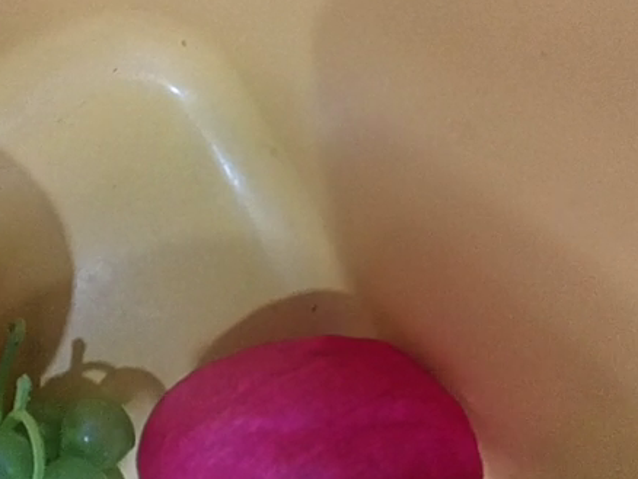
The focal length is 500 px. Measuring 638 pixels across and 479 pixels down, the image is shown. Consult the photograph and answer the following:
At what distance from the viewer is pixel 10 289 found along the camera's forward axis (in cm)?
11.6

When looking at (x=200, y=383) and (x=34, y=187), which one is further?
(x=34, y=187)

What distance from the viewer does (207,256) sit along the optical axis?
130 millimetres

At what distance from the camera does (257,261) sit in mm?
132

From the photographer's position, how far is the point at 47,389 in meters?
0.119

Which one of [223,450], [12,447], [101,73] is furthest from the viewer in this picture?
[101,73]

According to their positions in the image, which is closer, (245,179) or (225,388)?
(225,388)

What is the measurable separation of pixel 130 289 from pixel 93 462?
46 millimetres

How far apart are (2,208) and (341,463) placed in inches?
4.17

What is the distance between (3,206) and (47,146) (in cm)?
2.0

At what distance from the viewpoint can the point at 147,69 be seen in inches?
4.64

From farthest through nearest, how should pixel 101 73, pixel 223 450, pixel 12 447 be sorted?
pixel 101 73 → pixel 12 447 → pixel 223 450

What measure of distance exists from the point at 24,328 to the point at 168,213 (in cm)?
5.1

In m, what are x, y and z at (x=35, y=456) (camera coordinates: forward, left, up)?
(0.096, 0.066, -0.050)

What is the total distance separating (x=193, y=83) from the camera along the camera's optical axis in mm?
120

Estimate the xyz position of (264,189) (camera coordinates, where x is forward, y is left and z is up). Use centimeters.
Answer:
(12.6, 1.4, 1.3)

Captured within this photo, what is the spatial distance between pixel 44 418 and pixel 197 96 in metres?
0.092

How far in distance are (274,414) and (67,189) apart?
0.270ft

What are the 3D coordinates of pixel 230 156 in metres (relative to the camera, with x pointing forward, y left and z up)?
(0.126, 0.023, 0.021)

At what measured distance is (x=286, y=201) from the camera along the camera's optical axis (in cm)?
12.4

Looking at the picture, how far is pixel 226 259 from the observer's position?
0.429 feet

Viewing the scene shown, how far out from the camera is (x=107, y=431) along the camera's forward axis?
0.361 feet

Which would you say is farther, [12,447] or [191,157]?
[191,157]
